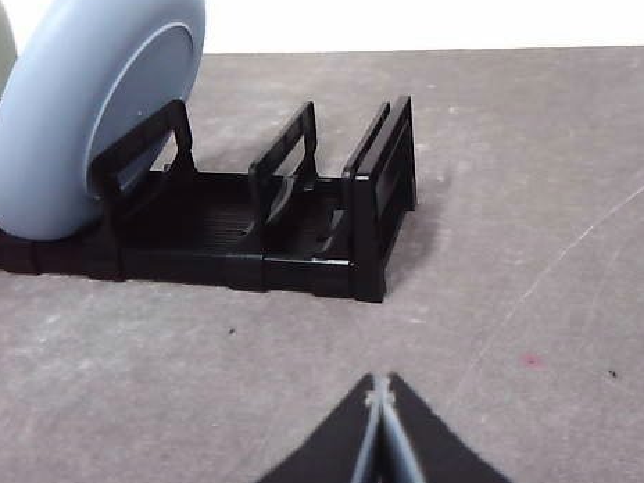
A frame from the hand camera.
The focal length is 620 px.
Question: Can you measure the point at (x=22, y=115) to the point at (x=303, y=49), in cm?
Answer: 53.8

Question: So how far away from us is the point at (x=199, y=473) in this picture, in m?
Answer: 0.265

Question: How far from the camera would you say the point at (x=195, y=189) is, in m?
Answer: 0.465

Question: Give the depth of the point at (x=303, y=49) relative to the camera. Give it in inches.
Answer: 31.5

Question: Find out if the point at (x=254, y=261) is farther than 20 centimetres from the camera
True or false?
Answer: True.

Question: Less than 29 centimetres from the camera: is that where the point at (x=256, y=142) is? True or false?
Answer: False.

